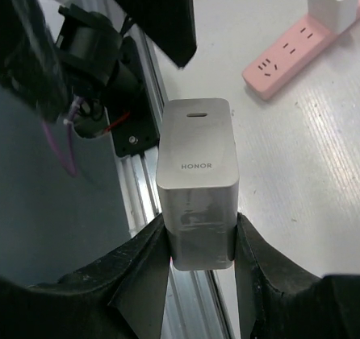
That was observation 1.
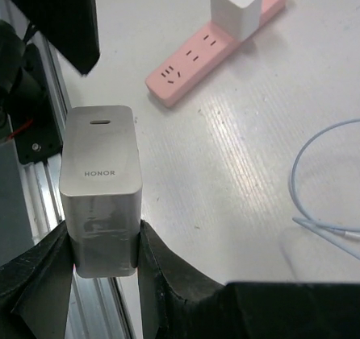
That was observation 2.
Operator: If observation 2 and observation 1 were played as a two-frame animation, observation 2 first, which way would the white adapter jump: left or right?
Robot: right
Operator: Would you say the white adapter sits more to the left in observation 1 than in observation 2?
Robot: no
